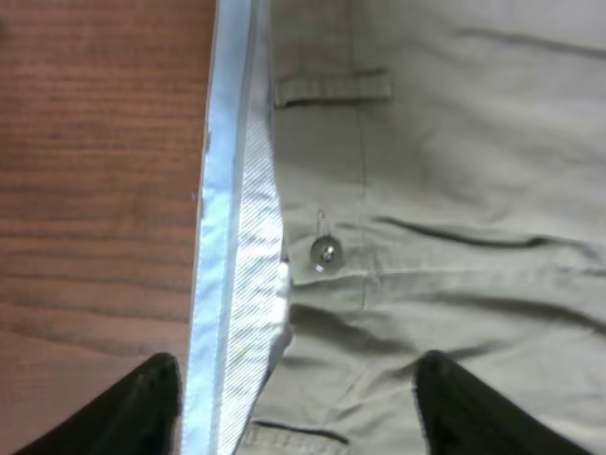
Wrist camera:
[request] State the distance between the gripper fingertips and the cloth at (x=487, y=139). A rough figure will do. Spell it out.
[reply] One hundred sixty millimetres
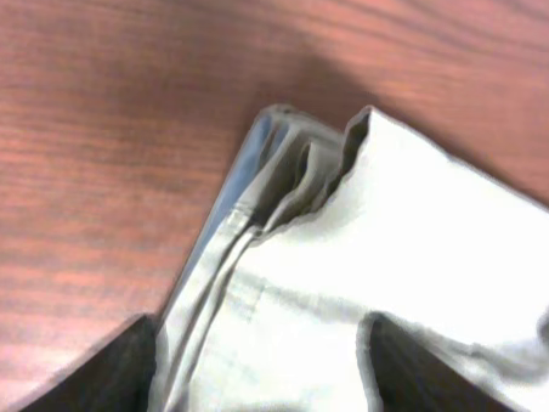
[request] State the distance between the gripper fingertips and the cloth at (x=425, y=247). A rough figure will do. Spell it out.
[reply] One hundred sixty-six millimetres
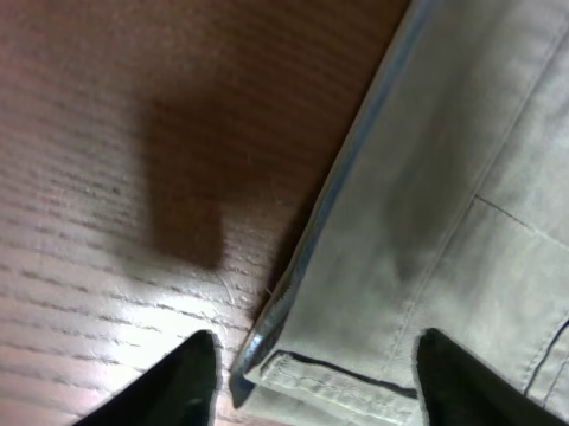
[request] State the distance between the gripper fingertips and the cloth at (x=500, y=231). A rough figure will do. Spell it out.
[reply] Sixty-six millimetres
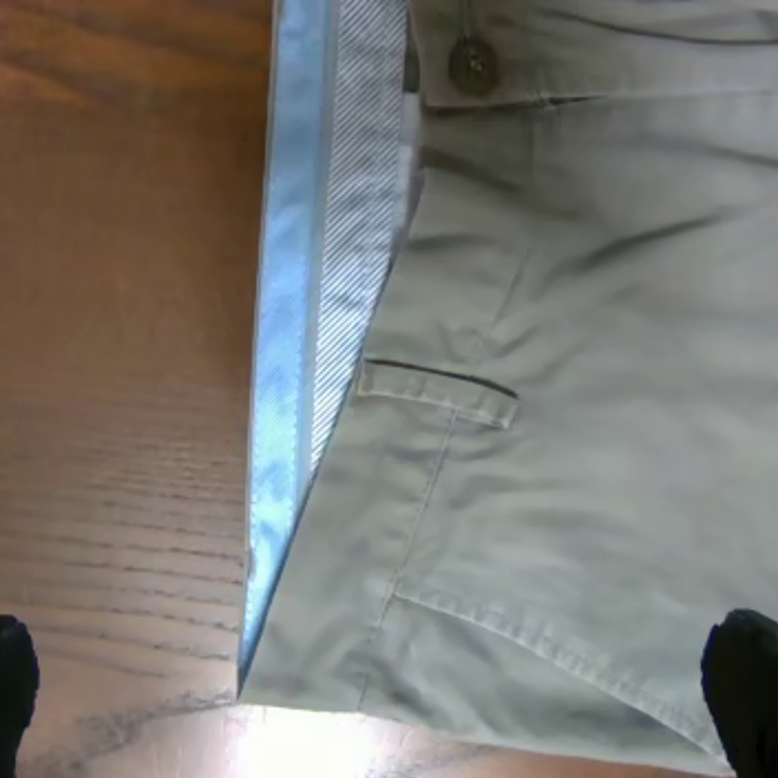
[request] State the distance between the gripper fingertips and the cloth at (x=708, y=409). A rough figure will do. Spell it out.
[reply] One hundred sixty-nine millimetres
